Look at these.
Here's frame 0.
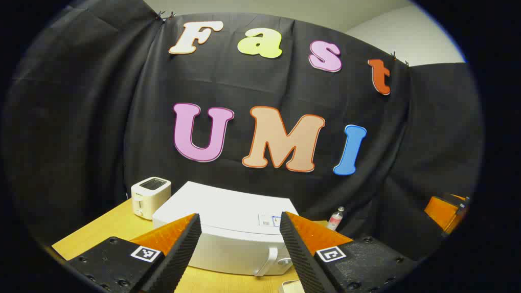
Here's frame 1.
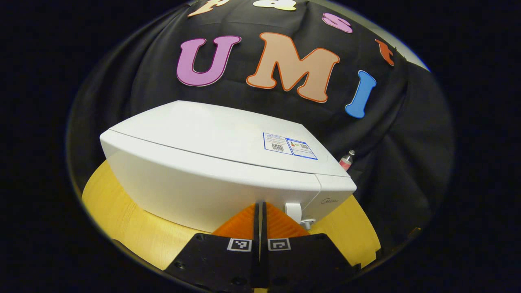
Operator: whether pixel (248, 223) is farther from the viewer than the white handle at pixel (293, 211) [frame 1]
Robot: No
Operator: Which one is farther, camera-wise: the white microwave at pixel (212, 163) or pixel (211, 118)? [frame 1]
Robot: Pixel (211, 118) is more distant.
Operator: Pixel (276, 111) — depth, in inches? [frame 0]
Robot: It's about 28 in away.
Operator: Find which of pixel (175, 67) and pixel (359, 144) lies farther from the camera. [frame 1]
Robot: Farther: pixel (359, 144)
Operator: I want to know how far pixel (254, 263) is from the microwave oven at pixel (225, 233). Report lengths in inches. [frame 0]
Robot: approx 5 in
